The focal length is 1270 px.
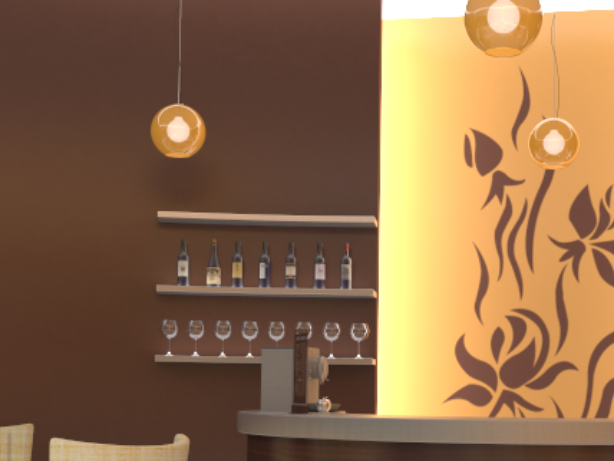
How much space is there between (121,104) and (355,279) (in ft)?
5.89

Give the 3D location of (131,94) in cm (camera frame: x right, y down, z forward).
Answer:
(-107, -83, 816)

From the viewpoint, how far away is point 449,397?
28.1ft

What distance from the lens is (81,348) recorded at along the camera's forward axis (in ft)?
26.0

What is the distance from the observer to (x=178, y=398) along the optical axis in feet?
26.1

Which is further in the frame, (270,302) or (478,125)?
(478,125)

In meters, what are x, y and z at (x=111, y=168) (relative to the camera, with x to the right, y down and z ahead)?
(-1.19, -0.37, 8.08)

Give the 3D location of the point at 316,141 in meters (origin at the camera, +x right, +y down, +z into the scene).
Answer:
(0.07, -0.56, 8.17)

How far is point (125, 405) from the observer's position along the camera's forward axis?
7921mm

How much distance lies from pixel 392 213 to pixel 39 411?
2.71 meters

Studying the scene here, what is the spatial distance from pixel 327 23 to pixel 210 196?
4.35 feet

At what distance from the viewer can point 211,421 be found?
7.96 m

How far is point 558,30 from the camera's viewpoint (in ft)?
28.4

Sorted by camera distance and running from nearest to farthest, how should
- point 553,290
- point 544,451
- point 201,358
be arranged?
1. point 544,451
2. point 201,358
3. point 553,290

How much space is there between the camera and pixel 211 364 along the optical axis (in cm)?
800

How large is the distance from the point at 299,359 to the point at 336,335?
1.58 metres

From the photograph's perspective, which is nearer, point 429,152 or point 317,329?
point 317,329

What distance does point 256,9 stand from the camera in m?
8.29

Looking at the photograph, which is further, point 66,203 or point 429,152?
point 429,152

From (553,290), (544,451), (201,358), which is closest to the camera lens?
(544,451)

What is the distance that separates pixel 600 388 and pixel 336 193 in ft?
7.13

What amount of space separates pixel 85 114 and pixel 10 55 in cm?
54

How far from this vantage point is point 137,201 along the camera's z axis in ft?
26.5
